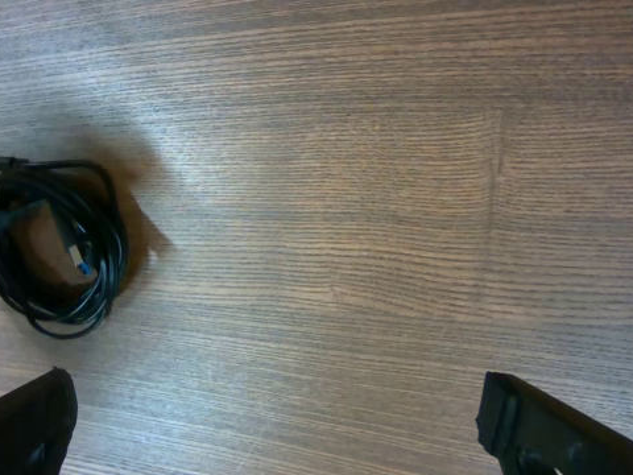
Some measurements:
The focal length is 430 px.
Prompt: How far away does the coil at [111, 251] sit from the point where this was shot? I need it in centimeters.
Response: 24.1cm

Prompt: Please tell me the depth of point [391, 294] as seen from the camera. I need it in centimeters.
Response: 22.9cm

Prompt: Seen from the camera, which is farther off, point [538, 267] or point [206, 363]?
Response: point [206, 363]

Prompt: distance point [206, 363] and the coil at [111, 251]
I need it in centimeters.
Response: 8.9cm

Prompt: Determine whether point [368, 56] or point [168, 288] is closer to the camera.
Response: point [368, 56]

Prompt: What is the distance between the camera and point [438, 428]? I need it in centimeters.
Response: 23.6cm

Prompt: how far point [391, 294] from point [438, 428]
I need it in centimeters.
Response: 7.8cm

